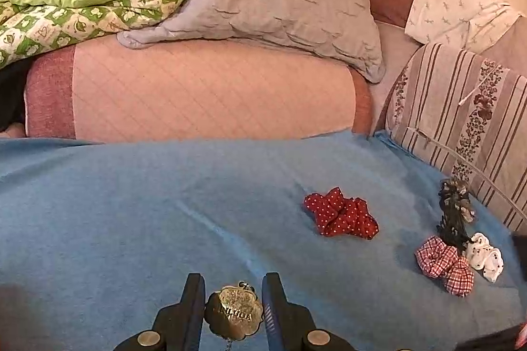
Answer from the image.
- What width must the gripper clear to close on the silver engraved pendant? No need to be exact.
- The true width of the silver engraved pendant is 0.02 m.
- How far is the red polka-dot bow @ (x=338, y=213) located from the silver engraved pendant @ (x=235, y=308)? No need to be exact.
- The actual distance between the red polka-dot bow @ (x=338, y=213) and the silver engraved pendant @ (x=235, y=308) is close to 0.27 m.
